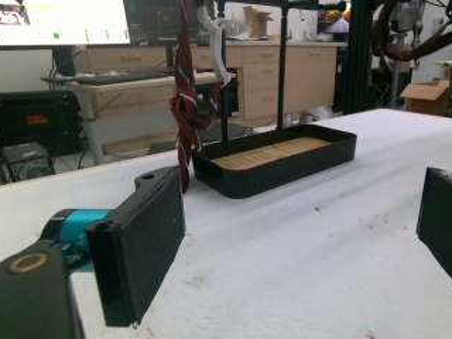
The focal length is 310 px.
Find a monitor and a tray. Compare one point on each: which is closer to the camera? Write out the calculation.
Monitor: at (23, 24), depth: about 125.8 cm
Tray: at (253, 151), depth: about 40.7 cm
Compare the depths: 40.7 < 125.8
Answer: tray
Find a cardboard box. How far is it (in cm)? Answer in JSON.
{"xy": [439, 96], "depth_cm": 206.9}
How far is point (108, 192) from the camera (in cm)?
31.6
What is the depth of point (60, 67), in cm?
147.7
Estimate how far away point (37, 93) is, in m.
2.19
